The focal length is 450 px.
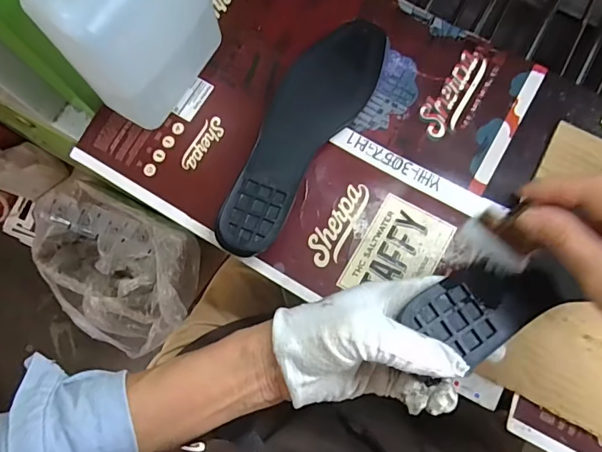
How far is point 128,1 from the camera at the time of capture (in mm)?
316

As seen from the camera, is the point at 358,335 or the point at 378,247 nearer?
the point at 358,335

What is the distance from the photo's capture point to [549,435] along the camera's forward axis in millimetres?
388

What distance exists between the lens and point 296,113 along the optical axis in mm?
423

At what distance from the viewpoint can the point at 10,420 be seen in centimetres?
27.1

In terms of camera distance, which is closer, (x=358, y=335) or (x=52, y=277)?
(x=358, y=335)

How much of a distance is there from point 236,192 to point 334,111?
123mm

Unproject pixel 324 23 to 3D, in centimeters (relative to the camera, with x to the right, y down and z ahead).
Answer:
(2.5, -21.8, 48.2)

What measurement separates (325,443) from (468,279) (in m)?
0.169

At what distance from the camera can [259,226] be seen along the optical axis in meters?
0.389

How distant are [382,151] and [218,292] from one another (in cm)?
28.1

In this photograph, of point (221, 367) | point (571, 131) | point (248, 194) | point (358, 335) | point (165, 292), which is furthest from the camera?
point (165, 292)

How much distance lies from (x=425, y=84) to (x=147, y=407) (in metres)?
0.391

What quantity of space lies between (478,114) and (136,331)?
2.852 feet

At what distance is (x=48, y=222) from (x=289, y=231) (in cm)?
80.2

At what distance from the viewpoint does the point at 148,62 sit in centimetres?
36.6

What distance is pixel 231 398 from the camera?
28.7 cm

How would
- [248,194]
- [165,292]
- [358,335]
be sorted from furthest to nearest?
[165,292], [248,194], [358,335]

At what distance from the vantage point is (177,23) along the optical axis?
361 mm

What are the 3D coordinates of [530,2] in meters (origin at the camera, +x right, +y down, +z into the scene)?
(0.384, -0.374, 0.747)

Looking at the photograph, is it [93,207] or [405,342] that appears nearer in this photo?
[405,342]

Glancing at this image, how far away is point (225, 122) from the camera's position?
1.492 ft

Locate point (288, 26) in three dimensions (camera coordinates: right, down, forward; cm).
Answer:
(-1.3, -21.5, 48.2)
